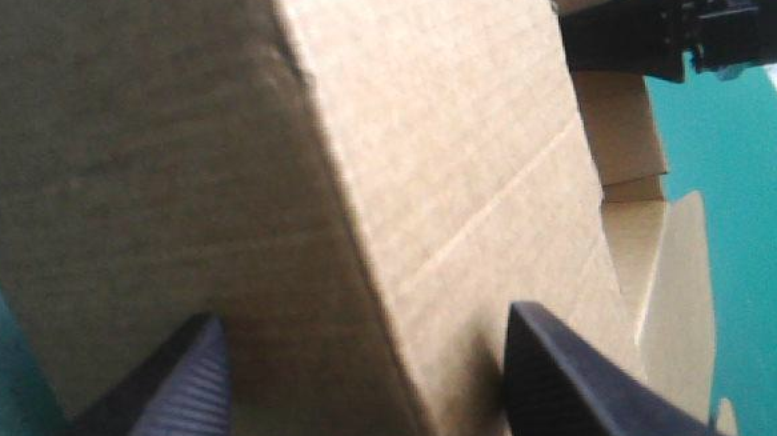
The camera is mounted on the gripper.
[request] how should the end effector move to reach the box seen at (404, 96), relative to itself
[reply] 0.7 cm right, then 4.5 cm up, then 1.2 cm forward.
